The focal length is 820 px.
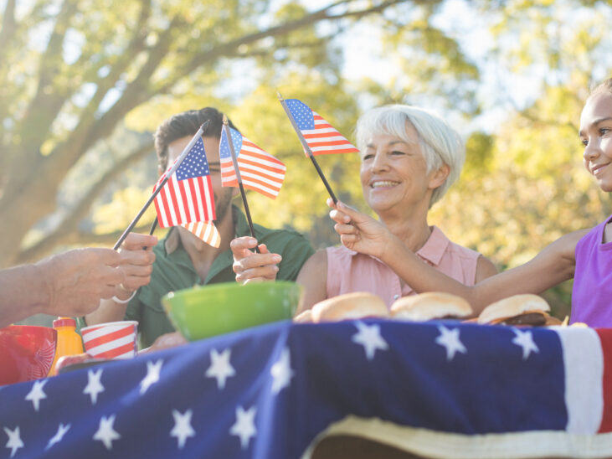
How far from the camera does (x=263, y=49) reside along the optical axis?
12.4 m

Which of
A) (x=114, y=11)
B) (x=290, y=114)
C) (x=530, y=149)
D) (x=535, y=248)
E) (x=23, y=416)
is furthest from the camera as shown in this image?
(x=535, y=248)

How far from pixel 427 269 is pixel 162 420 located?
4.54ft

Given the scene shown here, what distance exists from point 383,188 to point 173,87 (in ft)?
33.7

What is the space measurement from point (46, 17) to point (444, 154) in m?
8.58

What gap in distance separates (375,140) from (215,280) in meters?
0.96

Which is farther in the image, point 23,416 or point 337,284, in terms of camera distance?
point 337,284

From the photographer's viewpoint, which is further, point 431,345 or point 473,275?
point 473,275

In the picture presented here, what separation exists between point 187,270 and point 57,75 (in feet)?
27.2

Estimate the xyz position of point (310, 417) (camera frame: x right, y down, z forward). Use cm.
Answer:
(1, 28, 124)

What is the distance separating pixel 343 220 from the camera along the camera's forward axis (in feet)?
8.27

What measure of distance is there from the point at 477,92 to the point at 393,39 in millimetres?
1784

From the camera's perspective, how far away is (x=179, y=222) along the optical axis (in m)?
2.66

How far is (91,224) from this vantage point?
52743mm

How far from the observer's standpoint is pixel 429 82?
516 inches

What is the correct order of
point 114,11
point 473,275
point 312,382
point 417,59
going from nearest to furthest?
point 312,382 → point 473,275 → point 114,11 → point 417,59

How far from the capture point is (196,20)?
11.3 metres

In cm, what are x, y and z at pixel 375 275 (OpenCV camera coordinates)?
(27, 18, 315)

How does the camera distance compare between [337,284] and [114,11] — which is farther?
[114,11]

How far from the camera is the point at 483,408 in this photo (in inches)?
55.7

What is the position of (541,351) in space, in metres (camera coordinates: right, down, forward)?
(0.43, 0.22, 1.48)

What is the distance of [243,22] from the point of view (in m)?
12.2

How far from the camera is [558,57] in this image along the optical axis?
15.0 meters
